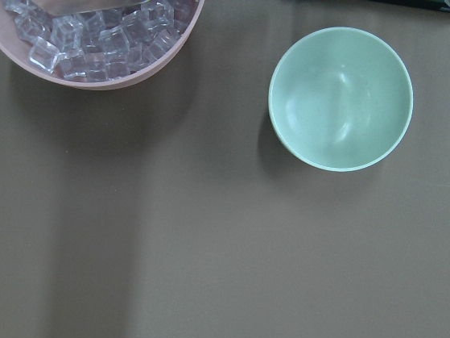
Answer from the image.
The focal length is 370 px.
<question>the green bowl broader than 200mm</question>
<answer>nope</answer>
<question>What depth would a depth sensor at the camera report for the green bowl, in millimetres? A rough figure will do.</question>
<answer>397mm</answer>
